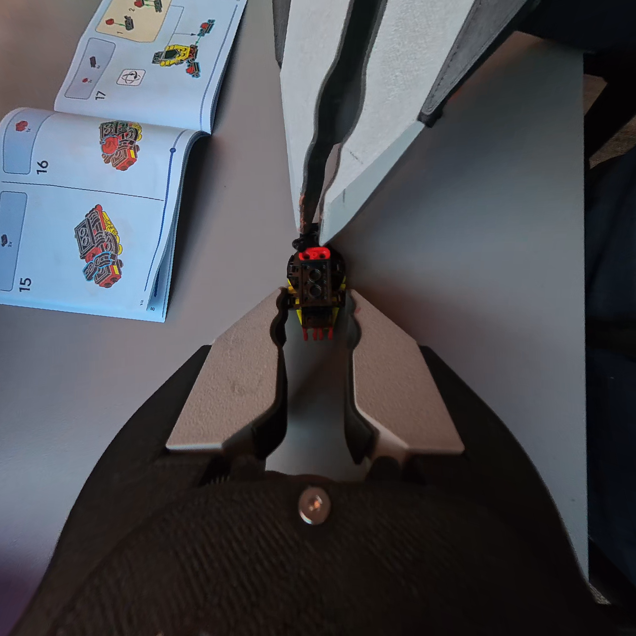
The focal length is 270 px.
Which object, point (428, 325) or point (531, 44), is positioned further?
point (531, 44)

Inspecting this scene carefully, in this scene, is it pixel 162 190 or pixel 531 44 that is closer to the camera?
pixel 162 190

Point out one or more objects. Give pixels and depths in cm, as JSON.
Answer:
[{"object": "model", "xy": [315, 286], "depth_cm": 13.3}]

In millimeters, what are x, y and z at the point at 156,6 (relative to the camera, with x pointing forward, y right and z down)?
(203, -122, -236)

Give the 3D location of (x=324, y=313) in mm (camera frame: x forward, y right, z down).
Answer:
(136, 3, -2)

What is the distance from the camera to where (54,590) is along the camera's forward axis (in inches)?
1.71

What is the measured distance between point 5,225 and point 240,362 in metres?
0.172

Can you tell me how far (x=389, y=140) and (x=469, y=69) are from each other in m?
0.027

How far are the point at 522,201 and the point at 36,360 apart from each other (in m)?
0.300

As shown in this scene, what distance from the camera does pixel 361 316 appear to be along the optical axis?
108 mm

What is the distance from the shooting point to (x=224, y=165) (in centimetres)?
17.4

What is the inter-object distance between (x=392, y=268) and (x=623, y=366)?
13.3 cm

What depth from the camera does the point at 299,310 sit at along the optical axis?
143 mm

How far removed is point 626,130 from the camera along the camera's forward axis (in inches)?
42.66

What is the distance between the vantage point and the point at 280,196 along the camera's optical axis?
170 millimetres

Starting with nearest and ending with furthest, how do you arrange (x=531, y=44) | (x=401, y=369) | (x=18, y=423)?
(x=401, y=369) < (x=18, y=423) < (x=531, y=44)

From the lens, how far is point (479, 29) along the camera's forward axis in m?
0.074

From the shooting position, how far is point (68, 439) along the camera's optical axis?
13.4cm
